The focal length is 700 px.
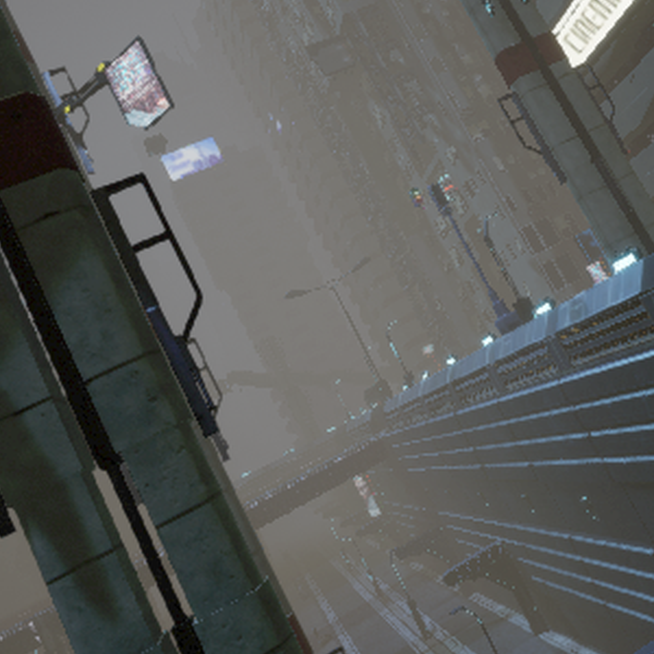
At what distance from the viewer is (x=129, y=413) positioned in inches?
320

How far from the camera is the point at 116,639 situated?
7679mm

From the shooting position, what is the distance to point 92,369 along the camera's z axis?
818cm

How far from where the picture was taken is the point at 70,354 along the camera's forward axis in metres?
8.74

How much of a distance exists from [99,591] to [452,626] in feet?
131

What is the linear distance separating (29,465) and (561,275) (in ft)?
153

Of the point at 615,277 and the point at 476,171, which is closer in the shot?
the point at 615,277

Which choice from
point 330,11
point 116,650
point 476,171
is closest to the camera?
point 116,650

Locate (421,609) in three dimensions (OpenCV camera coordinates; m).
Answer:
(6.87, 19.90, 49.66)

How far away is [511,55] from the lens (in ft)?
72.4

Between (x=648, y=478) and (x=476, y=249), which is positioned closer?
(x=648, y=478)

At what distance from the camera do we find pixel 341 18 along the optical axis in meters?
54.3

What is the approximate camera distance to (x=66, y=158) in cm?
876

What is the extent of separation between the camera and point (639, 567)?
2294cm

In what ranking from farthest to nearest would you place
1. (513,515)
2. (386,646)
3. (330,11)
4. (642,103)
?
(330,11), (386,646), (513,515), (642,103)

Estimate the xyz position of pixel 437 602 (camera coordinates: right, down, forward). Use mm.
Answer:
(7899, 19311, 49272)

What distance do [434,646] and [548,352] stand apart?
25334mm

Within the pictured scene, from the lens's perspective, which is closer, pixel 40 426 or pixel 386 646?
pixel 40 426

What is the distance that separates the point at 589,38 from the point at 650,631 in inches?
956

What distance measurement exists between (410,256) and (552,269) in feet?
62.2

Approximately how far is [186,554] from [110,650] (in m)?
1.20

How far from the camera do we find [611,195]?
22.2 m

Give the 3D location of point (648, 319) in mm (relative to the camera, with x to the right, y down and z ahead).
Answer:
(8241, -213, 17369)
